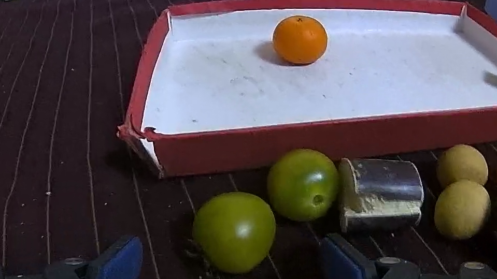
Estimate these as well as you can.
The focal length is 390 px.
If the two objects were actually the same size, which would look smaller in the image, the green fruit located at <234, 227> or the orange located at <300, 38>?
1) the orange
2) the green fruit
1) the orange
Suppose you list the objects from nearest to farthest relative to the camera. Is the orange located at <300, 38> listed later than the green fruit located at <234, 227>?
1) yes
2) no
1) yes
